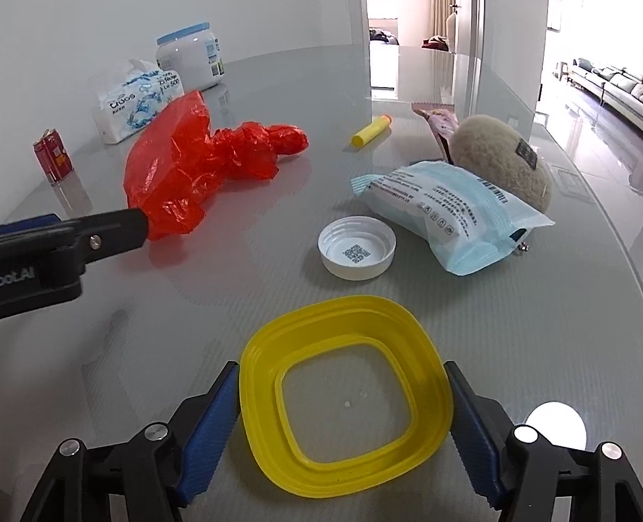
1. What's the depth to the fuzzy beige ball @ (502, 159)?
15.3 centimeters.
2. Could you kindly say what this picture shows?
It shows a gripper above a shiny grey table holding assorted household items, including a yellow ring-shaped object, a red plastic bag and soft packets.
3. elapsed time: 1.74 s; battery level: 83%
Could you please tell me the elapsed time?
1.74 s
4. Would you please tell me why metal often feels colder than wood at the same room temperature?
Metal conducts heat away from your skin faster than wood does.
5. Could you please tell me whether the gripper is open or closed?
The gripper is open, with its two jaws spread wide apart.
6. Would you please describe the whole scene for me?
A black gripper with blue pads reaches over a glossy grey tabletop, with a yellow rounded-square ring between its jaws. Scattered on the table are a white round cap with a printed code, a red plastic bag, soft packets, a yellow cylinder, a fuzzy beige object, a small red can and a white tub with a blue lid. Beyond the table, a bright room with a sofa can be seen in the background.
